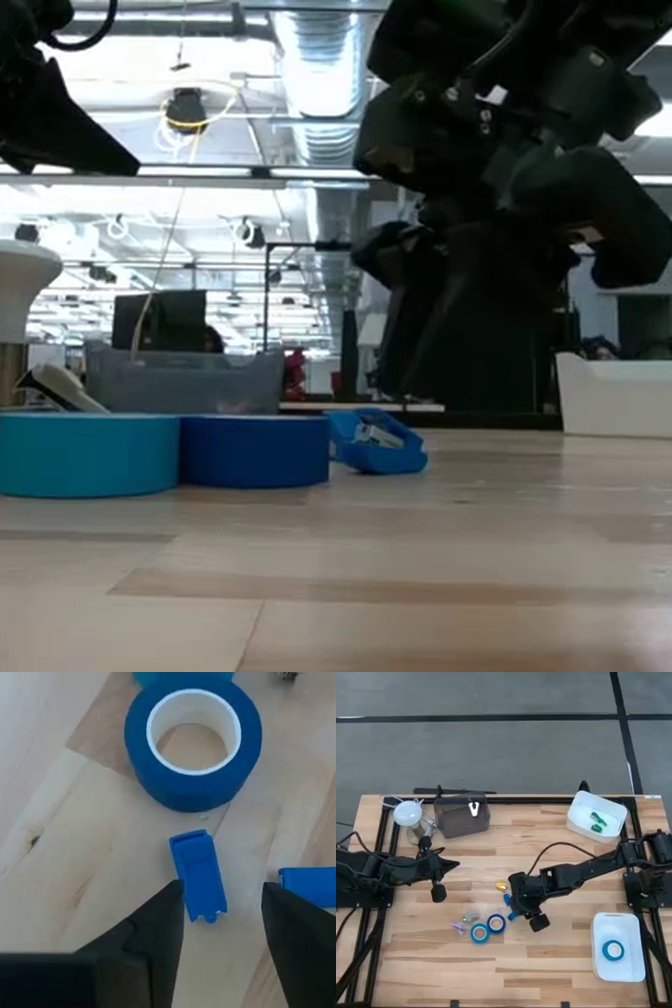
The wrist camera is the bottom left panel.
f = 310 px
[INFO] axial distance tip to the small blue stapler at x=197, y=875: 17mm.
[INFO] the small blue stapler at x=197, y=875 left/right from fingers: 10mm left.
